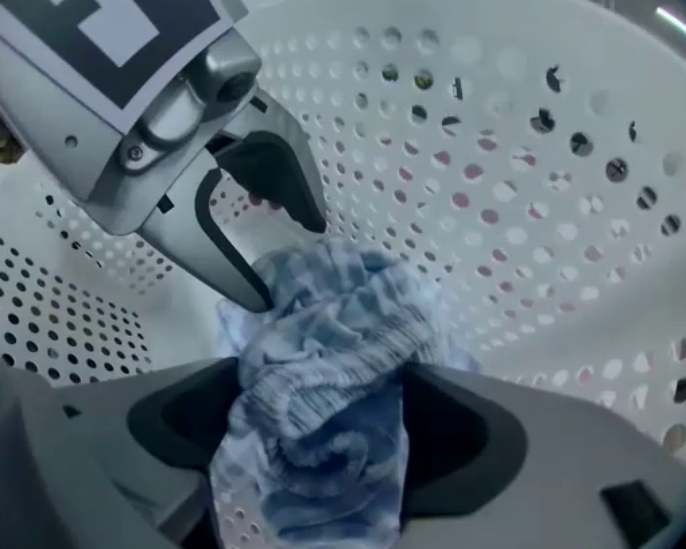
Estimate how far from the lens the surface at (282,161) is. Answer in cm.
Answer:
About 11 cm.
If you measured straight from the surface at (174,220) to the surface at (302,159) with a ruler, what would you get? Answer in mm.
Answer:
Straight line: 85 mm.
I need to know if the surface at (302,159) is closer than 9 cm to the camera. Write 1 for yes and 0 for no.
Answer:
0
